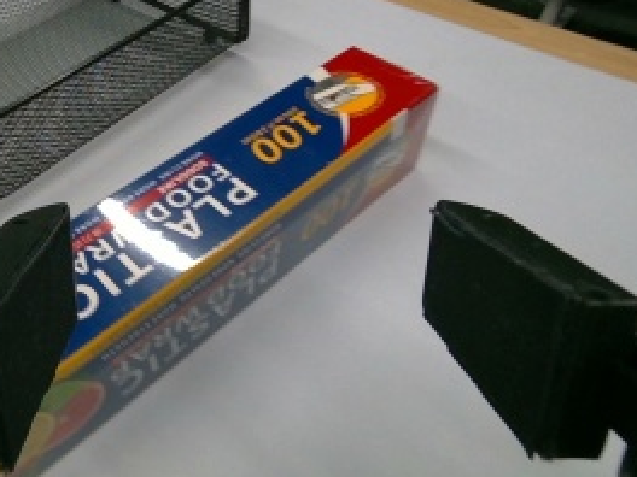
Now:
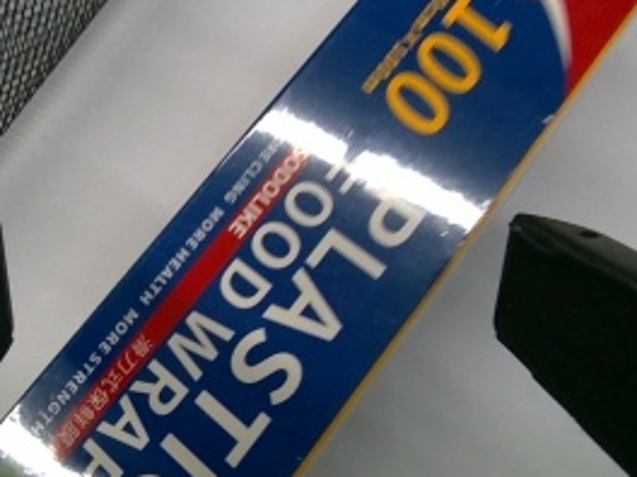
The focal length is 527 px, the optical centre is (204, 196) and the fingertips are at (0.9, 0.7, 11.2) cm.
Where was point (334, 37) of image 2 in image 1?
[232, 122]
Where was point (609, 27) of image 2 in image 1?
[368, 131]
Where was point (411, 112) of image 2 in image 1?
[263, 153]
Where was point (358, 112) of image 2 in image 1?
[236, 151]
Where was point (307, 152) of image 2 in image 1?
[205, 164]
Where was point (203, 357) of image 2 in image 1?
[127, 239]
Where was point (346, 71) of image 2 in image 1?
[234, 135]
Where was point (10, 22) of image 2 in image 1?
[66, 108]
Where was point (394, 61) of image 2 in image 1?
[260, 133]
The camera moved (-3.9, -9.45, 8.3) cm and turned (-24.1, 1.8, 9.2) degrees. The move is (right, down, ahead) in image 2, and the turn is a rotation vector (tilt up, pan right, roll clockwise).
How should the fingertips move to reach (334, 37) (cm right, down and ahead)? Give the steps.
Match in image 1: (232, 122)
Lens distortion: small
Corrected for the turn = (232, 122) rotated by (24.1, -1.8, -9.2) degrees = (184, -136)
Parallax in y = -136 - 37 = -173 px
Pixels from centre = -136 - 196 = -332 px
Depth = (focal length * move down - pixels from centre * move ahead) / parallax = (527 * (-9.45) - (-332) * 8.3) / (-173) = (-4980.15 - (-2755.6)) / (-173) = -2224.55 / (-173) = 12.9 cm
Right of the camera = (x - centre x) * depth / focal length = (334 - 204) * 12.9 / 527 = 3.2 cm
Down from the camera = (y - centre y) * depth / focal length = (37 - 196) * 12.9 / 527 = -3.9 cm
From the fingertips = (right, down, depth) - fingertips = (3.2, -3.9, 12.9) - (0.9, 0.7, 11.2) = (2.3, -4.6, 1.7) cm
Between the fingers? no
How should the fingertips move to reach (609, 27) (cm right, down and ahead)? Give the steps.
Match in image 1: (368, 131)
Lens distortion: small
Corrected for the turn = (368, 131) rotated by (24.1, -1.8, -9.2) degrees = (342, -150)
Parallax in x = 342 - 609 = -267 px
Pixels from centre = 342 - 204 = 138 px
Depth = (focal length * move right - pixels from centre * move ahead) / parallax = (527 * (-3.9) - 138 * 8.3) / (-267) = (-2055.3 - 1145.4) / (-267) = -3200.7 / (-267) = 12.0 cm
Right of the camera = (x - centre x) * depth / focal length = (609 - 204) * 12.0 / 527 = 9.2 cm
Down from the camera = (y - centre y) * depth / focal length = (27 - 196) * 12.0 / 527 = -3.8 cm
From the fingertips = (right, down, depth) - fingertips = (9.2, -3.8, 12.0) - (0.9, 0.7, 11.2) = (8.3, -4.5, 0.8) cm
Between the fingers? no
